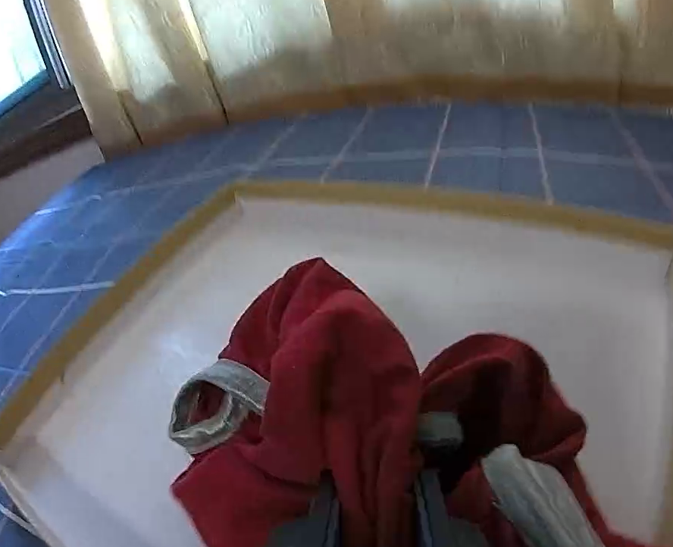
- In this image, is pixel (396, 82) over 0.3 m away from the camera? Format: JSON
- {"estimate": true}
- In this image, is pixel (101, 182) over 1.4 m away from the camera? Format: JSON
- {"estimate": false}
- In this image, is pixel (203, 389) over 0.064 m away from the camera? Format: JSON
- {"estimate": true}
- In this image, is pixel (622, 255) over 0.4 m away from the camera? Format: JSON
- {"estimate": false}
